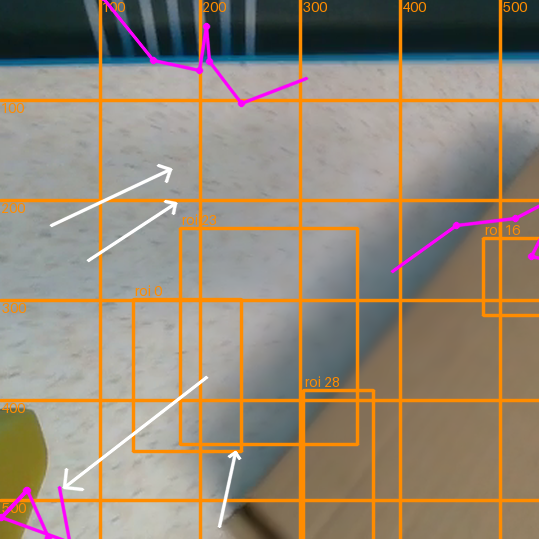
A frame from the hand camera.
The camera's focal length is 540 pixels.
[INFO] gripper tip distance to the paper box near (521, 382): 7 inches.
